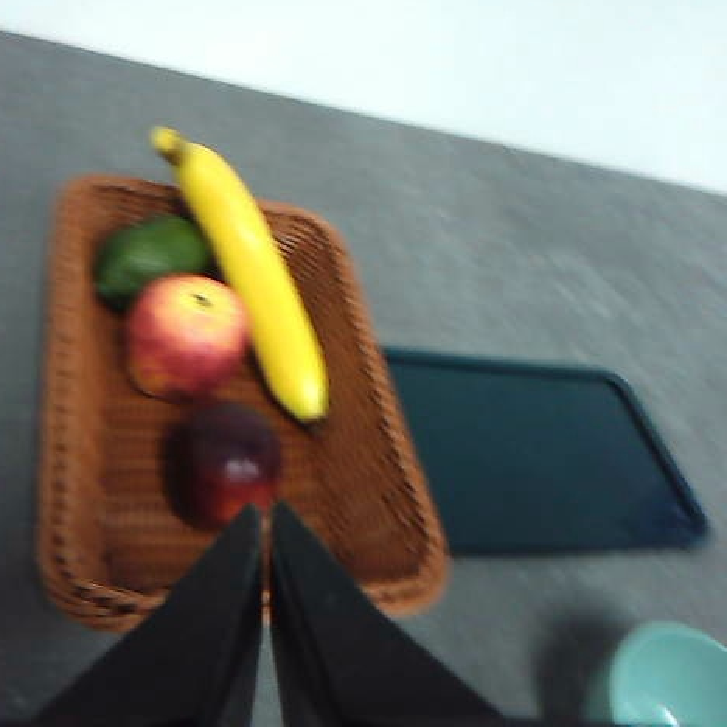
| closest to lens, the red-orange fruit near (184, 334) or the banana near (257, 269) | red-orange fruit |
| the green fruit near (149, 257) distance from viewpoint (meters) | 0.425 |
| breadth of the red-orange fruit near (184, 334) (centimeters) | 6.8 |
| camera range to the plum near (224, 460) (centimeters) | 34.2 |
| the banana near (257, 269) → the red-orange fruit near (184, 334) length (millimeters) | 84 |
